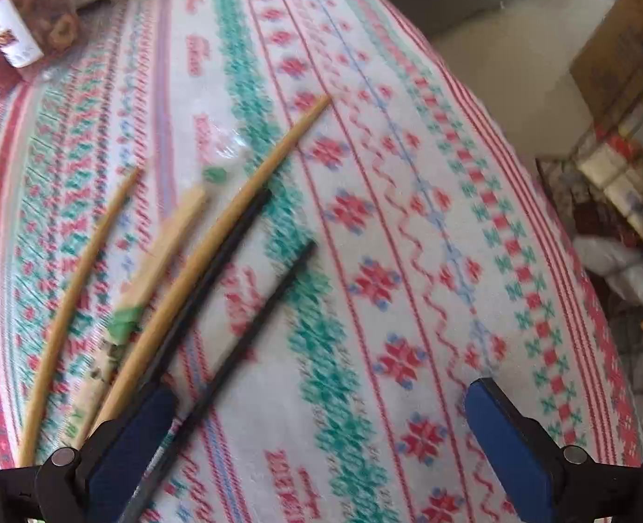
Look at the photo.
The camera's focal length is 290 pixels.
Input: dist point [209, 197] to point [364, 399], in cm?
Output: 9.0 centimetres
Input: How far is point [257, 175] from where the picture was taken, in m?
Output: 0.123 metres
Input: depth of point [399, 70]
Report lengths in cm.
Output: 14.6 centimetres
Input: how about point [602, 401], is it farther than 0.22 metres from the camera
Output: no
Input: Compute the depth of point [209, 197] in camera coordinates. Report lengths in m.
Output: 0.123 metres
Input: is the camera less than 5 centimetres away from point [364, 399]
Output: no
